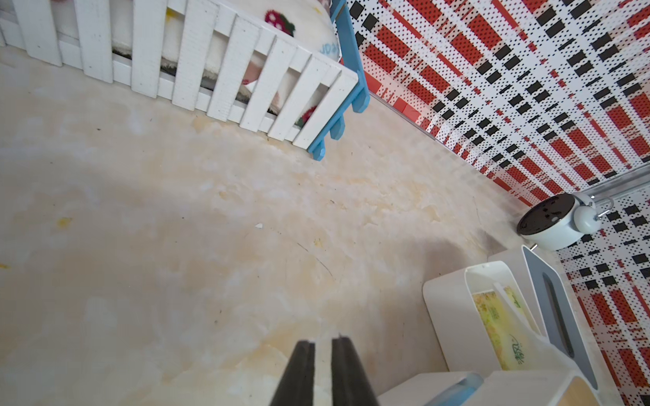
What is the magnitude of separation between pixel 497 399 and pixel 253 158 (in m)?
0.27

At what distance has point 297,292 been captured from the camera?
23.9 cm

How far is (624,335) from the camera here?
601mm

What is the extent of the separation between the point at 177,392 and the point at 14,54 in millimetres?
256

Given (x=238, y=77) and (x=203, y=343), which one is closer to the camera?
(x=203, y=343)

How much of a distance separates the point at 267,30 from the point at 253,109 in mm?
73

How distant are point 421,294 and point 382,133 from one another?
0.831 ft

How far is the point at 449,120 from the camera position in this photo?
0.60m

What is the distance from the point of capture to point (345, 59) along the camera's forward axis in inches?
11.32

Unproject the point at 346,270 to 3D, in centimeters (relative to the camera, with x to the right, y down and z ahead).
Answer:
(2.2, 6.8, 28.2)

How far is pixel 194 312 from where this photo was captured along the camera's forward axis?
0.19 meters

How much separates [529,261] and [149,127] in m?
0.54

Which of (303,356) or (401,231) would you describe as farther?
(401,231)

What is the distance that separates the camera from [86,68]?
0.21 metres

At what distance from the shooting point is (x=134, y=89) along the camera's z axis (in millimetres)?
230

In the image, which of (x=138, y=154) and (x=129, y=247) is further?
(x=138, y=154)

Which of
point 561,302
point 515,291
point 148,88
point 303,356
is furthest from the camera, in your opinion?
point 561,302

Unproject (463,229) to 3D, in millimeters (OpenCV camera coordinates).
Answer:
(245, 44, 471)

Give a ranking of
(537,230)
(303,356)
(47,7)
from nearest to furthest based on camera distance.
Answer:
(303,356) < (47,7) < (537,230)

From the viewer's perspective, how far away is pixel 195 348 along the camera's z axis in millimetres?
178

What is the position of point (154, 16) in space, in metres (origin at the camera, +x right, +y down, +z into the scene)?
(-0.122, -0.124, 0.186)

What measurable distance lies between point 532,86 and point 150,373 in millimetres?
709

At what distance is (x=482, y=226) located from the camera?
51.9cm
